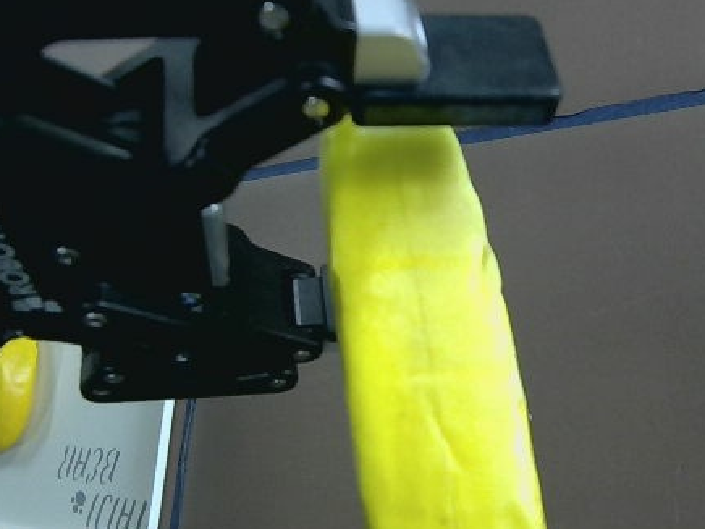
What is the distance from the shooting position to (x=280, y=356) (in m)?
0.192

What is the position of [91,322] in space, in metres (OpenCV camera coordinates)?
(-0.058, 0.013, 0.170)

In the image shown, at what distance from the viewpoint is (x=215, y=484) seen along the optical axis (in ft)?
1.827

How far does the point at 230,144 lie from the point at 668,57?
0.371m

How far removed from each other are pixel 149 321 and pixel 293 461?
0.367 metres

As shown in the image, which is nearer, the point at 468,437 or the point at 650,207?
the point at 468,437

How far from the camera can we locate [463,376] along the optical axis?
126 millimetres

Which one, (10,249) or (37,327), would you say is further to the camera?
(37,327)

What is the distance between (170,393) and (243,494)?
0.364 m

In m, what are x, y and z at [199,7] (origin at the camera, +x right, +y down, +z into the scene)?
(-0.022, -0.037, 0.110)

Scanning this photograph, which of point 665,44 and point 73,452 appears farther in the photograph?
point 73,452

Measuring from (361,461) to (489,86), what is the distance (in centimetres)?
6.8

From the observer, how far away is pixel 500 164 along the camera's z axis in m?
0.476

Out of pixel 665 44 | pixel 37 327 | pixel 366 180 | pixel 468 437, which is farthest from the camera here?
pixel 665 44

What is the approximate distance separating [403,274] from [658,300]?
30.5cm

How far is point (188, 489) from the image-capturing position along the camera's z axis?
0.572 m

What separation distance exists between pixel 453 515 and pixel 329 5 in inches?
3.21

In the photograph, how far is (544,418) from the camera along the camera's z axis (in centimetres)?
41.8

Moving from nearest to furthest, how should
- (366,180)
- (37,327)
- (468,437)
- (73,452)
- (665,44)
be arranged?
(468,437) < (366,180) < (37,327) < (665,44) < (73,452)

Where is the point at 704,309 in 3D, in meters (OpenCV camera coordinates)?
(0.184, 0.024, 0.379)

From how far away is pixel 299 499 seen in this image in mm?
508

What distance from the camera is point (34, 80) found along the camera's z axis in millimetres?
119

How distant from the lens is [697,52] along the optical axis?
416 millimetres
